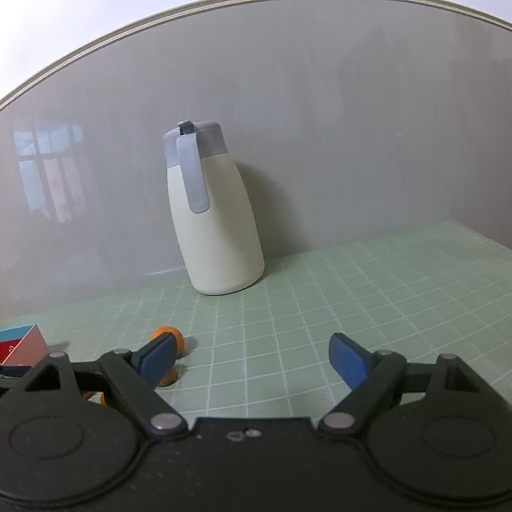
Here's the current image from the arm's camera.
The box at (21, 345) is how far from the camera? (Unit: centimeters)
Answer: 30.1 centimeters
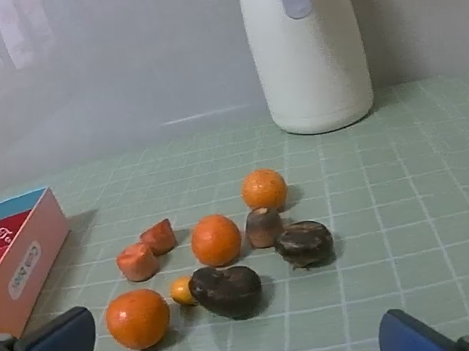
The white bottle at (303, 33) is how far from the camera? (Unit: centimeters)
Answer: 41.8 centimeters
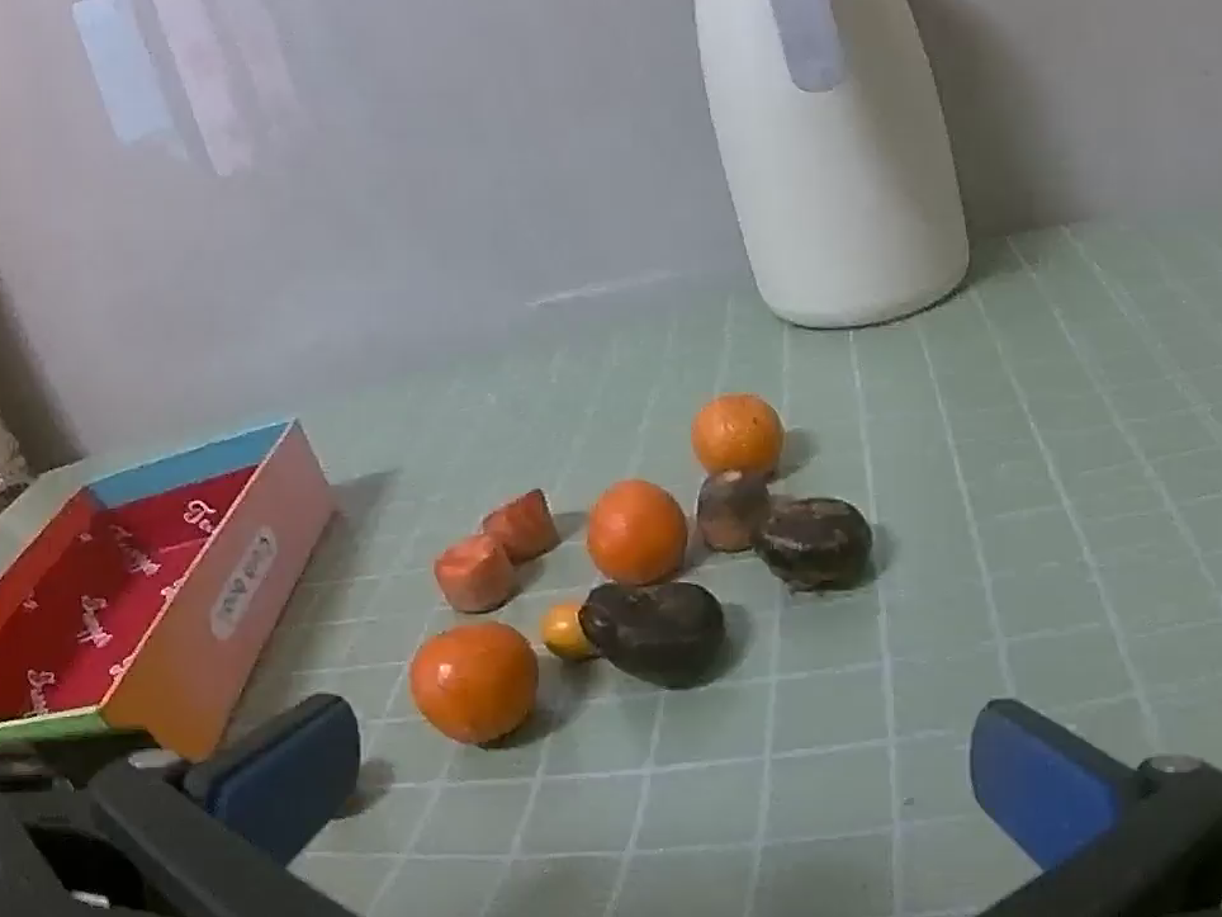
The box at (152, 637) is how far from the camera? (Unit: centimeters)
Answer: 31.9 centimeters
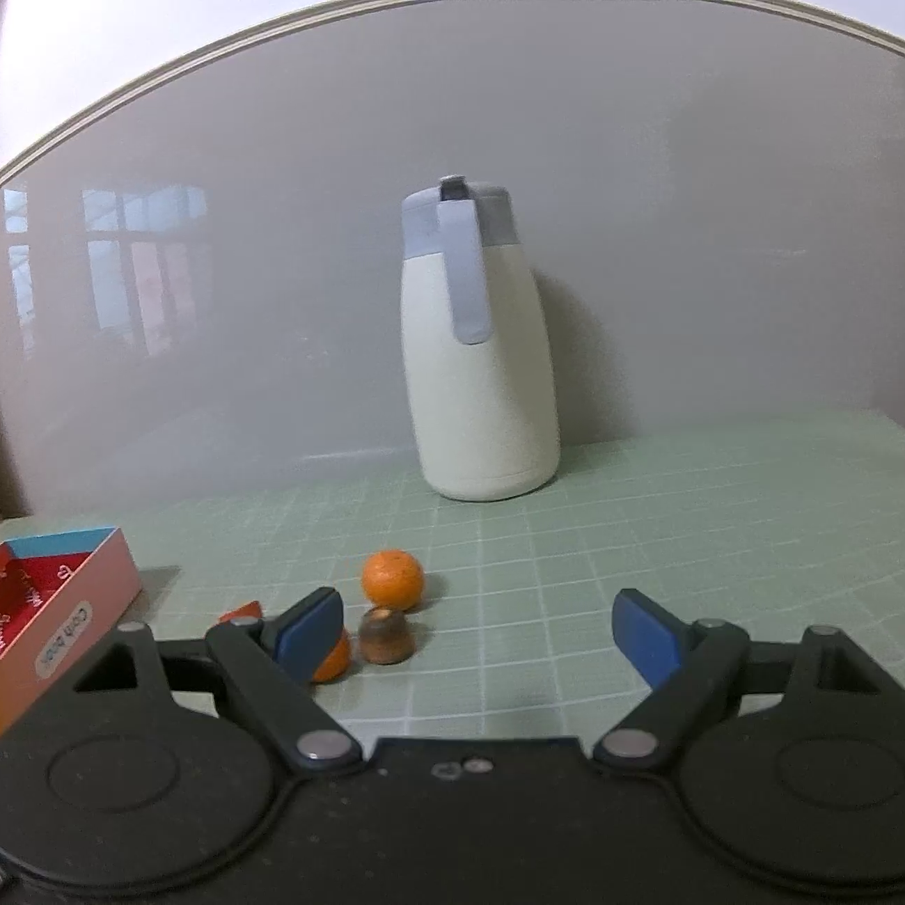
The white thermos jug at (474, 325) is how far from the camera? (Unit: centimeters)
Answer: 33.5 centimeters
